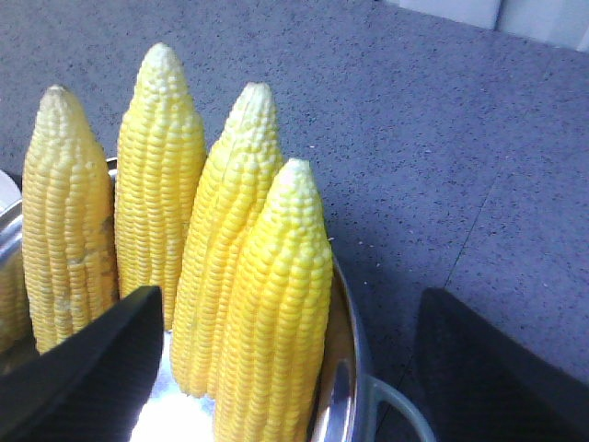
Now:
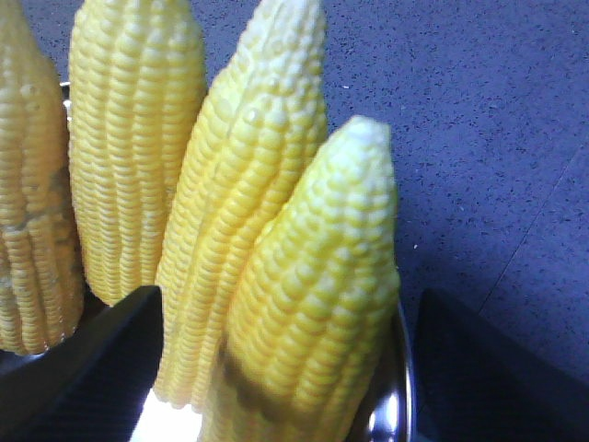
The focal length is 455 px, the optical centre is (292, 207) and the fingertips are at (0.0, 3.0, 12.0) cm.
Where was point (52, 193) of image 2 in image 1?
[101, 235]
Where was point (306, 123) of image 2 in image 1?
[270, 168]
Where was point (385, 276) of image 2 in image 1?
[319, 249]
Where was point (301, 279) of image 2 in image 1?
[271, 252]
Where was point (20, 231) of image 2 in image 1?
[79, 264]
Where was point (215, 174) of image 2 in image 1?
[216, 205]
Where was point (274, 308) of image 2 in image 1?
[257, 273]
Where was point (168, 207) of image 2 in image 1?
[184, 236]
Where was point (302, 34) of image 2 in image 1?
[262, 117]
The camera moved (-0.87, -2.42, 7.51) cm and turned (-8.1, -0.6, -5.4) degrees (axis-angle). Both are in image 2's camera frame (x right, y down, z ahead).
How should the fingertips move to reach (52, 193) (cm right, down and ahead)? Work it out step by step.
Match in image 1: (101, 235)
Lens distortion: small
Without the rotation = (101, 235) rotated by (8.1, 0.6, 5.4) degrees = (107, 153)
Shift in x = 107 − 52 = 55 px
Pixels from centre = 107 − 292 = -185 px
Depth = (focal length × move right − pixels from centre × move ahead) / shift = (455 × (-0.87) − (-185) × 7.51) / 55 = (-395.85 − (-1389.35)) / 55 = 993.5 / 55 = 18.1 cm
Right of the camera ≈ -9.4 cm
Down from the camera ≈ -0.5 cm
Offset = (right, down, depth) − fingertips = (-9.4, -0.5, 18.1) − (0.0, 3.0, 12.0) = (-9.4, -3.5, 6.1) cm
Would the fingertips close on that exact spot? no
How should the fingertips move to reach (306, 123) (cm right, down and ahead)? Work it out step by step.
Match in image 1: (270, 168)
Lens distortion: small
Without the rotation = (270, 168) rotated by (8.1, 0.6, 5.4) degrees = (281, 100)
Shift in x = 281 − 306 = -25 px
Pixels from centre = 281 − 292 = -11 px
Depth = (focal length × move right − pixels from centre × move ahead) / shift = (455 × (-0.87) − (-11) × 7.51) / (-25) = (-395.85 − (-82.61)) / (-25) = -313.24 / (-25) = 12.5 cm
Right of the camera = (x − centre x) × depth / focal length = (306 − 292) × 12.5 / 455 = 0.4 cm
Down from the camera = (y − centre y) × depth / focal length = (123 − 207) × 12.5 / 455 = -2.3 cm
Offset = (right, down, depth) − fingertips = (0.4, -2.3, 12.5) − (0.0, 3.0, 12.0) = (0.4, -5.3, 0.5) cm
Would the fingertips close on that exact spot? no
